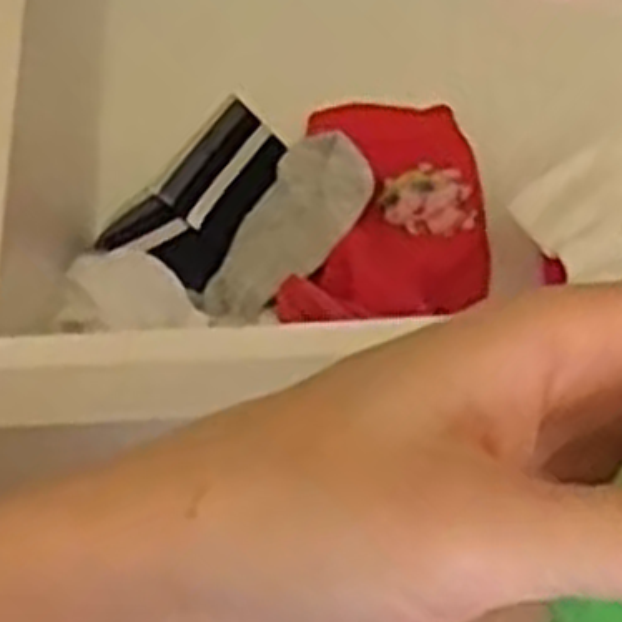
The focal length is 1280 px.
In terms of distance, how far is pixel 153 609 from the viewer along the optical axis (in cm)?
23.5

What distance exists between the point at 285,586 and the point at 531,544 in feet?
0.138

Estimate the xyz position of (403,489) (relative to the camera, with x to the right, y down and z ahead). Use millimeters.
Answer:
(15, 29, 210)

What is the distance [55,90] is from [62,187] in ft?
0.295

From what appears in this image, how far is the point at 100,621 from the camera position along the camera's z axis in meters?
0.238

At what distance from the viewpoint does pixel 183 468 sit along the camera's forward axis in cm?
22.6

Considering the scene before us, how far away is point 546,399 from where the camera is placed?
0.223 meters

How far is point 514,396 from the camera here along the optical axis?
0.727 ft

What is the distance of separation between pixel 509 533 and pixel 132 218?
0.378 m

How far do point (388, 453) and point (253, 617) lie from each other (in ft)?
0.131

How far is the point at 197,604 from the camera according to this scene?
0.752 feet

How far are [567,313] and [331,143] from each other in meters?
0.312

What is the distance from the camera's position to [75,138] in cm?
60.8

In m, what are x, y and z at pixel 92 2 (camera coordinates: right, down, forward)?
(-0.110, -0.155, 0.636)

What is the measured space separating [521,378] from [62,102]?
453 mm

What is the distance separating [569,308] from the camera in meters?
0.224

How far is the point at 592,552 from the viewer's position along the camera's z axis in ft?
0.672

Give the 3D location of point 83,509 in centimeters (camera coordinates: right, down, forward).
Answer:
(-4.1, 3.6, 23.2)
